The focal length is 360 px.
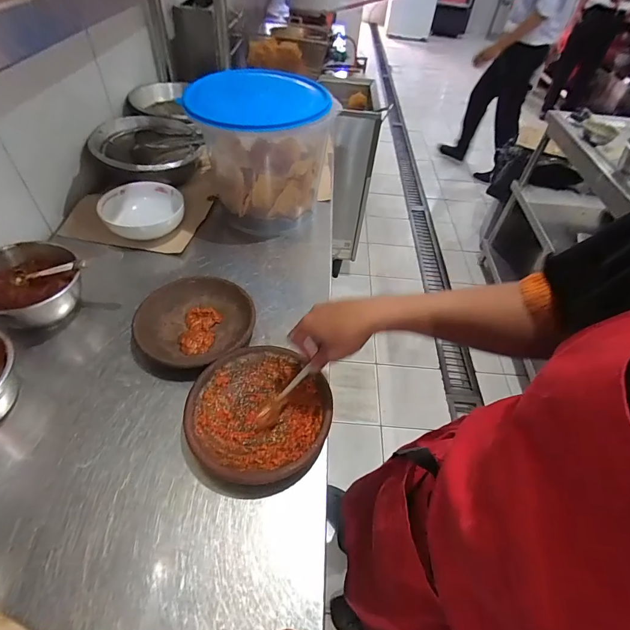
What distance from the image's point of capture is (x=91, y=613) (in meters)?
0.386

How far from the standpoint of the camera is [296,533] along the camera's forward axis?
17.70 inches

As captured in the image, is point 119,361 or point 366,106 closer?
point 119,361

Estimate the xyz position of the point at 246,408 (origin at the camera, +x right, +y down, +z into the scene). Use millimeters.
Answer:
(-102, 138, 536)

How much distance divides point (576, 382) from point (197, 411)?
17.48 inches

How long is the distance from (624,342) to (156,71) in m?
1.369

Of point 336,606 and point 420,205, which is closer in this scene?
point 336,606

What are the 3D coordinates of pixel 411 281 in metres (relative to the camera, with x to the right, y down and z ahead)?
(0.544, -0.190, 2.060)

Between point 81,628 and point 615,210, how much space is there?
2285mm

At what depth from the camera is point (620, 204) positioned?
1.697 m

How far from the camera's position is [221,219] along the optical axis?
2.861 feet

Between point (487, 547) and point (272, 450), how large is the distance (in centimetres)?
29.4

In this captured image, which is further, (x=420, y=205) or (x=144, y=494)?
(x=420, y=205)

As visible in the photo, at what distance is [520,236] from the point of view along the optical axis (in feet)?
6.600

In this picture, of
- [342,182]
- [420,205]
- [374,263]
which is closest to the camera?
[342,182]

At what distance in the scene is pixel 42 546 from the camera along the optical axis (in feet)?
1.386

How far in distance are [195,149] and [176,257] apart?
33.5cm

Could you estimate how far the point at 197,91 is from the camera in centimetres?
74.3

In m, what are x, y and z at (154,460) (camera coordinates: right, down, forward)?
(-0.220, 0.200, 0.496)

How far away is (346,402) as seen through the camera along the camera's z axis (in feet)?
4.991

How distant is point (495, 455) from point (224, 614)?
34.0 centimetres

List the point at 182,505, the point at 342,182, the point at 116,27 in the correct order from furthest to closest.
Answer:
the point at 342,182, the point at 116,27, the point at 182,505

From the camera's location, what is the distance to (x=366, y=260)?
225.4cm
